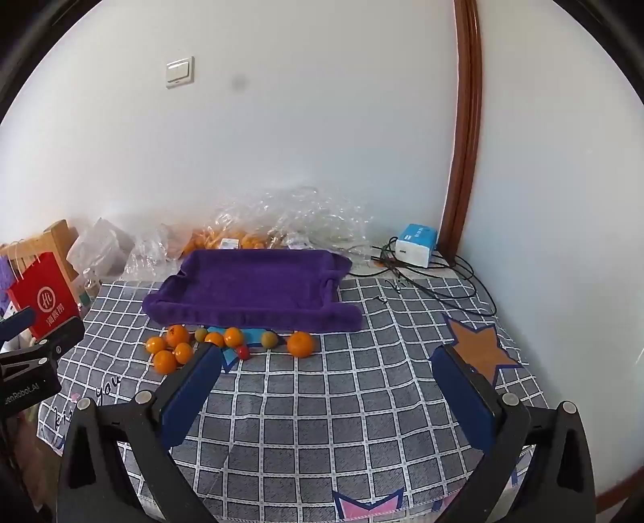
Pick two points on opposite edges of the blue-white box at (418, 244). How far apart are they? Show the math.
Real size ≈ 9.0 cm
Edge pixels: (398, 238), (433, 250)
Apparent size = √((433 − 398)² + (250 − 238)²) = 37 px
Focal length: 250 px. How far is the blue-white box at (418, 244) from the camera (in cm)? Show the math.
Depth = focal length × real size ÷ apparent size = 250 × 9.0 ÷ 37 = 60.8 cm
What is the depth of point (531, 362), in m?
0.363
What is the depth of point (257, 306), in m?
0.449
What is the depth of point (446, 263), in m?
0.625
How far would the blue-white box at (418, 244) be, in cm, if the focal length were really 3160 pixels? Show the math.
Depth = focal length × real size ÷ apparent size = 3160 × 9.0 ÷ 37 = 768.6 cm
